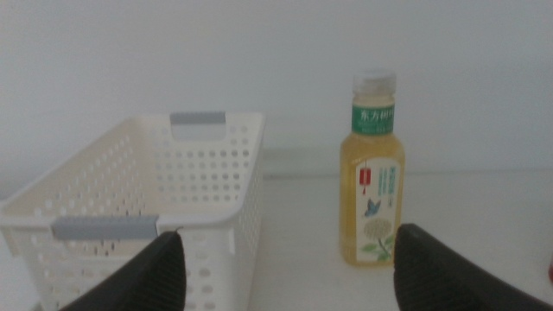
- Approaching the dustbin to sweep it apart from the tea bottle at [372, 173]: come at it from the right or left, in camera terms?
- Right
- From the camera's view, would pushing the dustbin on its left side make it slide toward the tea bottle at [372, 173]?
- Yes
